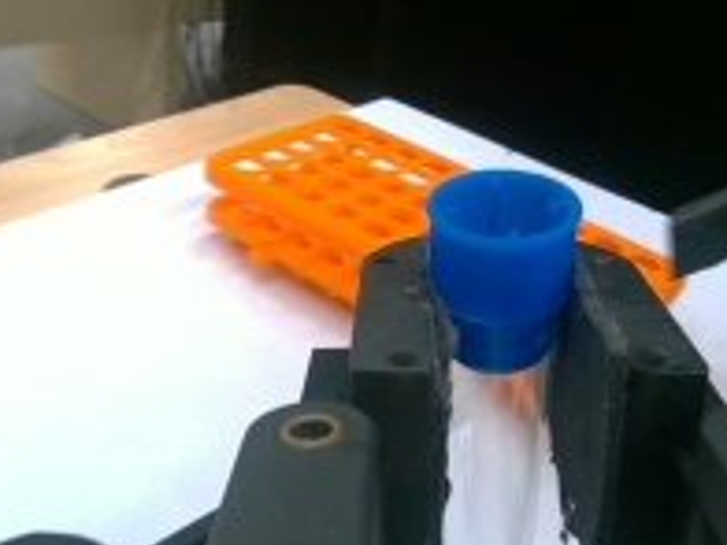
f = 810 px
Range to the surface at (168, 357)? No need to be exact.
0.38m
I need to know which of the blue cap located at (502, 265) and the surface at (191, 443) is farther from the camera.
the surface at (191, 443)
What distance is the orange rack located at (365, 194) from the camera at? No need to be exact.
0.44m
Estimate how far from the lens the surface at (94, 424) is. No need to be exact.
0.33m
